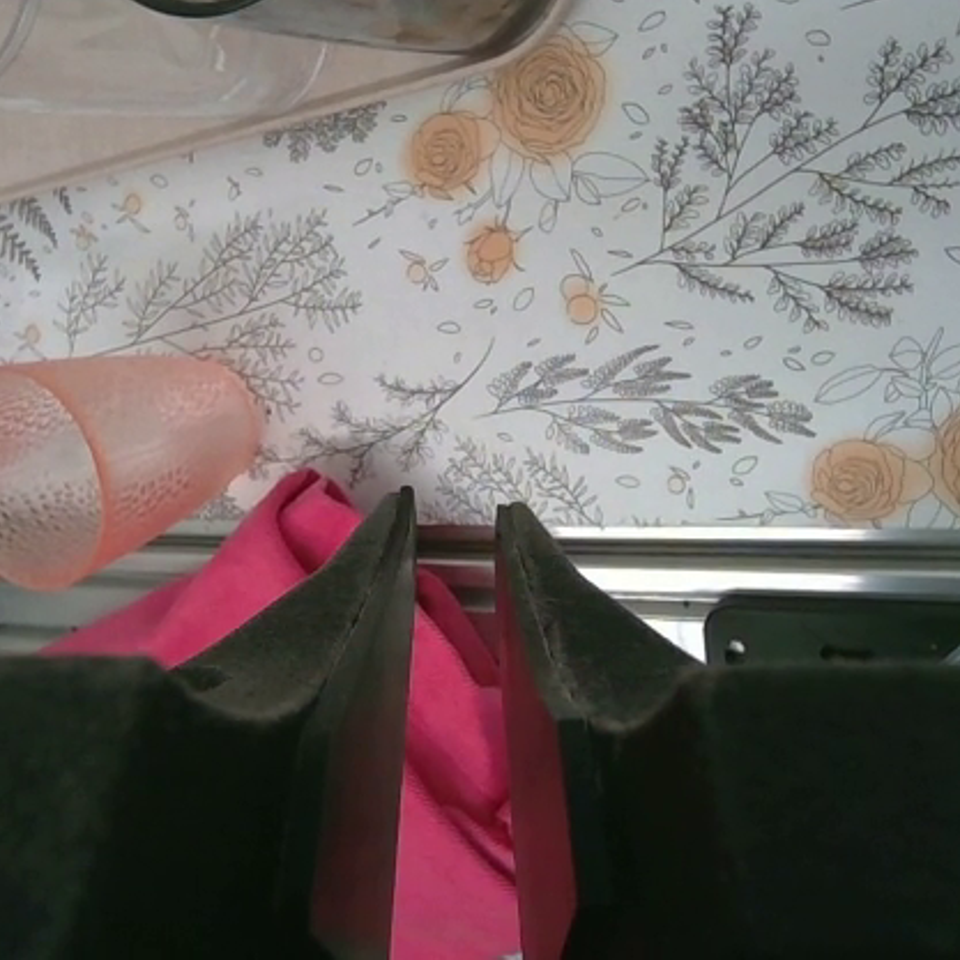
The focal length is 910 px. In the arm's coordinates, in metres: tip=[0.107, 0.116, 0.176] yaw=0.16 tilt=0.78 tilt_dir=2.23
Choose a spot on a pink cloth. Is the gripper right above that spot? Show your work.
Pink cloth: pixel (452, 896)
Where the gripper would land: (682, 368)
Offset right in the image ≈ -0.059 m
Offset up in the image ≈ -0.183 m
Image right, in the arm's axes = (cos(yaw), sin(yaw)) = (cos(0.16), sin(0.16)) = (0.987, 0.159)
Image up, in the arm's axes = (-sin(yaw), cos(yaw)) = (-0.159, 0.987)
Move = offset right × image right + offset up × image up = -0.059 × (0.987, 0.159) + (-0.183) × (-0.159, 0.987) = (-0.029, -0.190) m
Goal = tip + move = (0.107, 0.116) + (-0.029, -0.190) = (0.078, -0.074) m
Length of the move = √((-0.029)² + (-0.190)²) = 0.192 m
Lined up (within 0.02 m)? 0.192 ≥ 0.02, so no
